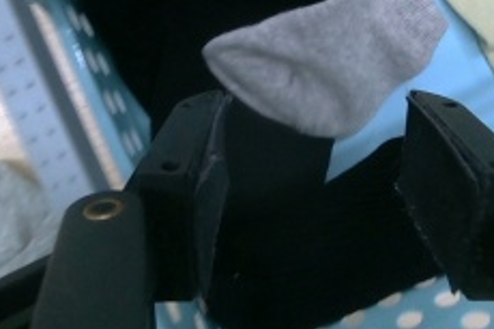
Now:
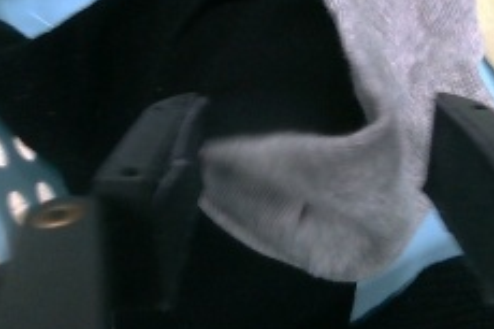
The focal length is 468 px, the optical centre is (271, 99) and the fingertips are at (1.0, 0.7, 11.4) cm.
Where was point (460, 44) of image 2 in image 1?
out of view
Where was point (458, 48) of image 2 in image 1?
out of view
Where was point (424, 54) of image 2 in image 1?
out of view
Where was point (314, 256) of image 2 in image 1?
[300, 114]
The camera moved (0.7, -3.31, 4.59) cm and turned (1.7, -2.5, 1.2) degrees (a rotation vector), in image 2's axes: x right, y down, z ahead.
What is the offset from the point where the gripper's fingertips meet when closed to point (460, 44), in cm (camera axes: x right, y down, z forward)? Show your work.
Same point in image 1: out of view, so can't triangulate
Estimated depth ~ 13.3 cm
Right of the camera = (x - centre x) * depth / focal length = (460 - 271) * 13.3 / 468 = 5.4 cm
Down from the camera = (y - centre y) * depth / focal length = (44 - 99) * 13.3 / 468 = -1.6 cm
From the fingertips = (right, down, depth) - fingertips = (5.4, -1.6, 13.3) - (1.0, 0.7, 11.4) = (4.4, -2.3, 1.9) cm
Would closing now pinch that exact spot? no
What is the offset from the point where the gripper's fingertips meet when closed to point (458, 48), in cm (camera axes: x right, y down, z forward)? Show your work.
Same point in image 1: out of view, so can't triangulate
Estimated depth ~ 13.2 cm
Right of the camera = (x - centre x) * depth / focal length = (458 - 271) * 13.2 / 468 = 5.3 cm
Down from the camera = (y - centre y) * depth / focal length = (48 - 99) * 13.2 / 468 = -1.4 cm
From the fingertips = (right, down, depth) - fingertips = (5.3, -1.4, 13.2) - (1.0, 0.7, 11.4) = (4.3, -2.1, 1.8) cm
Would closing now pinch that exact spot? no
